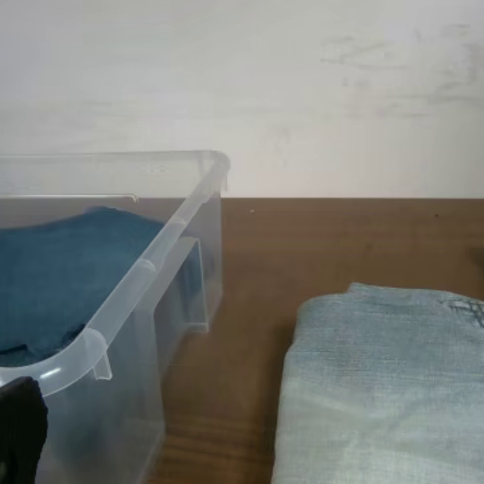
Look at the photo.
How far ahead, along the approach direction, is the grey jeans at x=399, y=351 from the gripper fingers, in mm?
~149 mm

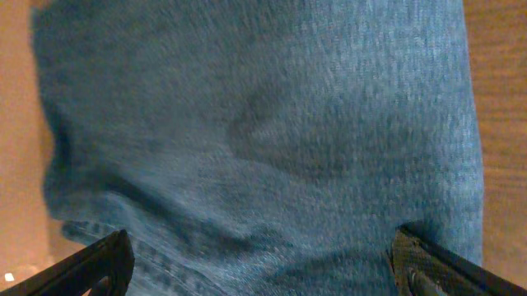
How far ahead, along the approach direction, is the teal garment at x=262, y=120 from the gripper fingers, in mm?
~30 mm

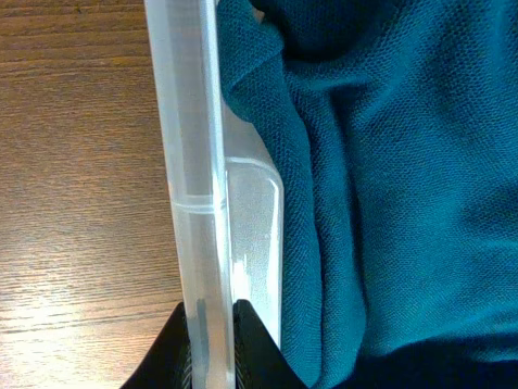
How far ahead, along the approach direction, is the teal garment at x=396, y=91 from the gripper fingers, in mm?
~111 mm

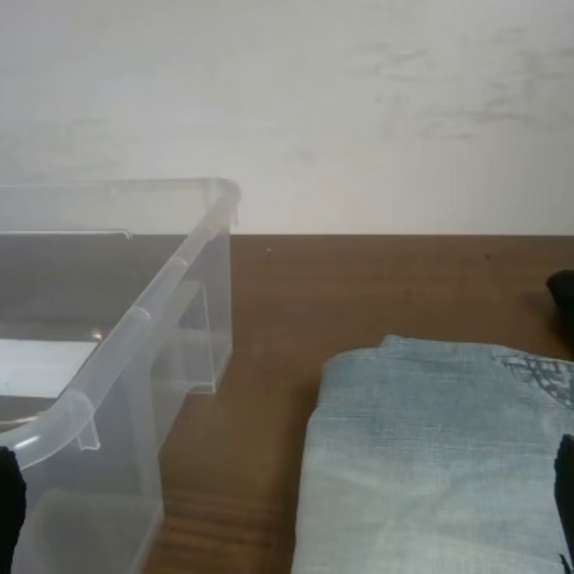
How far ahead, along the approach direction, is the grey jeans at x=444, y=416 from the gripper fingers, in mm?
~149 mm

